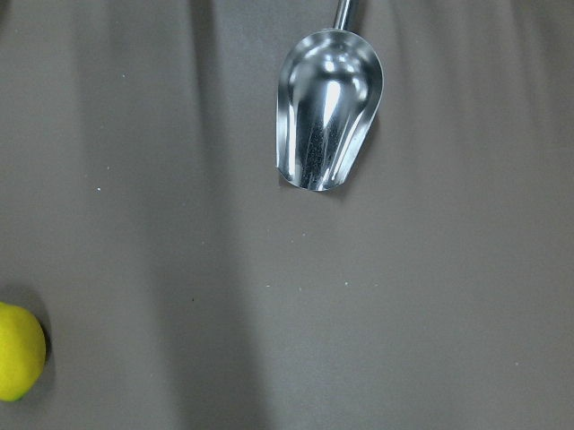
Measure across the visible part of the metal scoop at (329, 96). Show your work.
Real size ≈ 15.0 cm
Edges: (327, 189), (331, 28)
Apparent size = √((331 − 327)² + (189 − 28)²) = 161 px
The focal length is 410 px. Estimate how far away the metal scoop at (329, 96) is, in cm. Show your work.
Depth = focal length × real size / apparent size = 410 × 15.0 / 161 = 38.2 cm
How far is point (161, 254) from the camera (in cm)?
42.1
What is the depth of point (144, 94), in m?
0.425
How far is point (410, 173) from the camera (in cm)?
41.9
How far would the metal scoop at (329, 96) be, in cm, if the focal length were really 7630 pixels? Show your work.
Depth = focal length × real size / apparent size = 7630 × 15.0 / 161 = 710.9 cm
